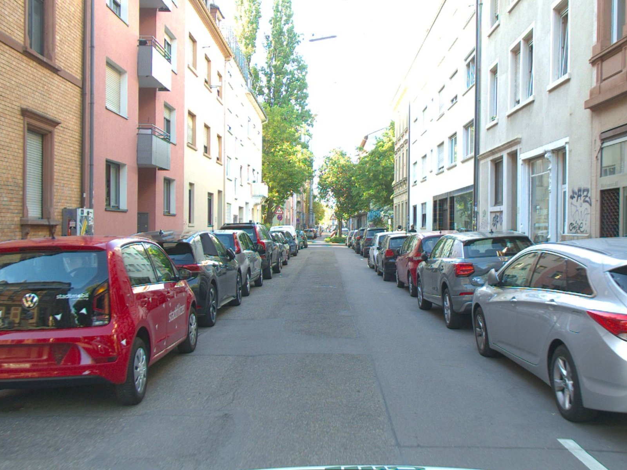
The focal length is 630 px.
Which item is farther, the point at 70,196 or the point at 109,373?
the point at 70,196

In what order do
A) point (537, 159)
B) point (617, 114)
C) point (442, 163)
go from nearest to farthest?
point (617, 114) → point (537, 159) → point (442, 163)

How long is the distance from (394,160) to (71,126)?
147 ft

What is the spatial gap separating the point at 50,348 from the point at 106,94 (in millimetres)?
13855

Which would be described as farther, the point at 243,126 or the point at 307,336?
the point at 243,126

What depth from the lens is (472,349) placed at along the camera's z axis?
841 centimetres

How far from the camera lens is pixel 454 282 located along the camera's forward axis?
10.1 metres

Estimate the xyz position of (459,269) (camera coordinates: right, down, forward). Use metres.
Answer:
(2.34, 0.52, 10.10)

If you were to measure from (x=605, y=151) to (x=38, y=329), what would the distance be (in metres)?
11.7

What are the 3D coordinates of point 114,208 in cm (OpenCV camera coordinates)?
(-574, -72, 1851)

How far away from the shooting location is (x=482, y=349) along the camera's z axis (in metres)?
8.36

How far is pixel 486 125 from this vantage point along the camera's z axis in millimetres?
22840

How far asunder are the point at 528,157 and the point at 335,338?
11.4 metres

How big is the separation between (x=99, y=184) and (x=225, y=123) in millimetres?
20686

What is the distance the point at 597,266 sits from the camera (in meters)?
5.27

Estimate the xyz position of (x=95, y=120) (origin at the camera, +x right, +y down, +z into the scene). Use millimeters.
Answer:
(-5730, -2874, 16907)

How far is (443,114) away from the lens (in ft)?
103

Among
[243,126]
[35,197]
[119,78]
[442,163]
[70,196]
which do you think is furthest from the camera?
[243,126]

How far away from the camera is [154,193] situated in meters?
23.0

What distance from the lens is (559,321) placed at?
5.66m

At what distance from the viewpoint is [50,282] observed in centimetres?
564

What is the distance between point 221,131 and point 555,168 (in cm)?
2349
